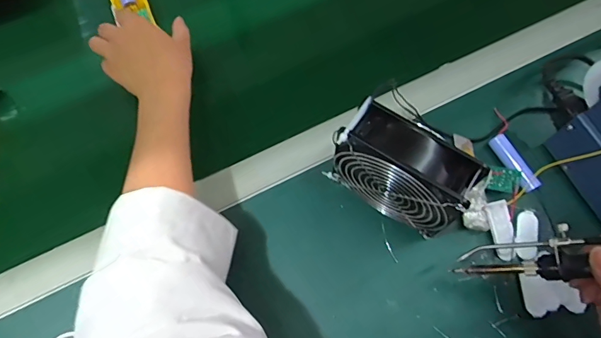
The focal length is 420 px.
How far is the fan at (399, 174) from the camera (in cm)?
38.9
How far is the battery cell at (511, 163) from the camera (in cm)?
44.4
